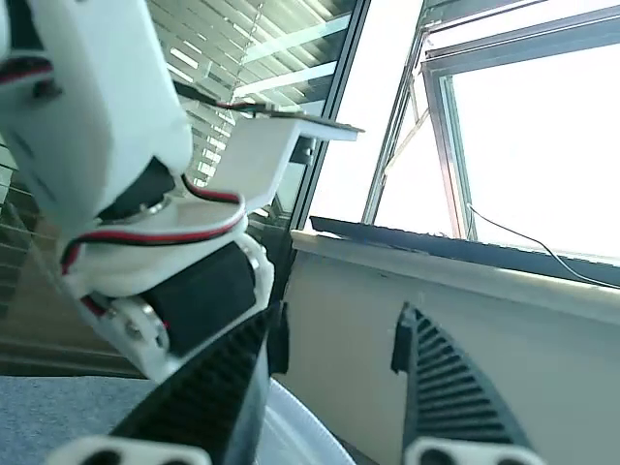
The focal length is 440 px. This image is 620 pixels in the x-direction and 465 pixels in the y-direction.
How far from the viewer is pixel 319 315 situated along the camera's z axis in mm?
675

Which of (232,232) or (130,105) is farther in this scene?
(232,232)

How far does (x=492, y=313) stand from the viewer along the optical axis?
473 millimetres

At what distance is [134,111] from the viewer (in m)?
0.110

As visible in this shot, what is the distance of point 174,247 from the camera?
120mm

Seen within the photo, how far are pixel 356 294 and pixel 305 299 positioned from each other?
113 millimetres

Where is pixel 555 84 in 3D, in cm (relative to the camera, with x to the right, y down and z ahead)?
(40.1, -25.4, 75.0)

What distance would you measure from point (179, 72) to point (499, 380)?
0.582m

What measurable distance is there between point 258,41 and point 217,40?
7.2 centimetres

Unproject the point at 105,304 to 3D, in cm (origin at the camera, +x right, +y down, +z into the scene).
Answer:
(-5.8, 1.9, 11.7)

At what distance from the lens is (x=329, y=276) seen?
0.678m

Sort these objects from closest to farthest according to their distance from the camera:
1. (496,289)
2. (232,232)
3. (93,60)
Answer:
(93,60)
(232,232)
(496,289)

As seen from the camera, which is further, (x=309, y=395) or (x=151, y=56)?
(x=309, y=395)

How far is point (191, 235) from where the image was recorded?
0.403ft

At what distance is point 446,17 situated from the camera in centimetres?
86.6

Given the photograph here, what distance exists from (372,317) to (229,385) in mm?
519

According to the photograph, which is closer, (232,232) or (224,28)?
(232,232)

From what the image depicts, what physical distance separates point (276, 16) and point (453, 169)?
493 millimetres

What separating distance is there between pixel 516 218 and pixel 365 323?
503 mm

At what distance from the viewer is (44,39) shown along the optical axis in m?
0.099

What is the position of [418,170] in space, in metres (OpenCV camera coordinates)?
(0.212, -0.138, 0.956)

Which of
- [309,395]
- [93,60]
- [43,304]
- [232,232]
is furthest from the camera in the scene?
[309,395]

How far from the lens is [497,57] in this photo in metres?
0.789
